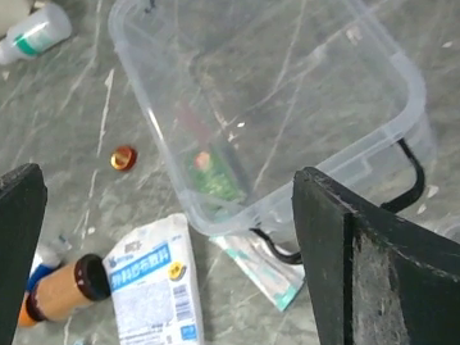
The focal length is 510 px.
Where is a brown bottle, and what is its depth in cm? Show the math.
Pixel: (73, 287)
Edges: (51, 273), (71, 312)
Size in the image = √((71 − 51)² + (312 − 273)²) = 44 px
Real size ≈ 4.0 cm
Distance = focal length × real size ÷ size in the image = 510 × 4.0 ÷ 44 = 46.4 cm
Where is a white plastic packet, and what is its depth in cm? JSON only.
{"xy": [150, 266], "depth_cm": 45.0}
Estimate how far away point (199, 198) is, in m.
0.339
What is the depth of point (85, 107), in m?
0.568
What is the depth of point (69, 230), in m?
0.529
